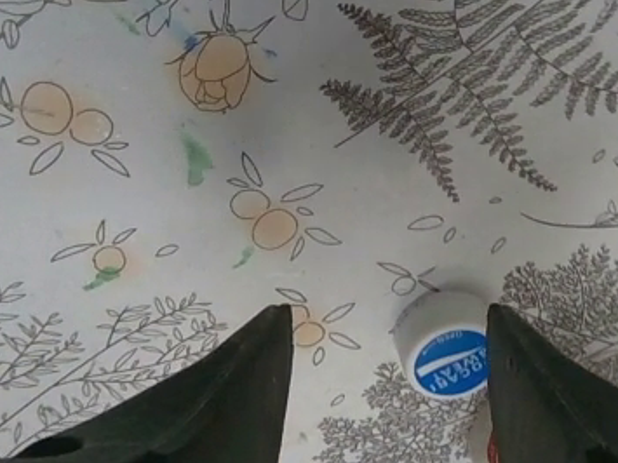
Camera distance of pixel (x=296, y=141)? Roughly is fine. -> 17 cm.
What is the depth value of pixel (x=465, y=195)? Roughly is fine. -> 18 cm.
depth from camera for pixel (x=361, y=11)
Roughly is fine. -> 16 cm.
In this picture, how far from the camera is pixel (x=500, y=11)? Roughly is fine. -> 16 cm.
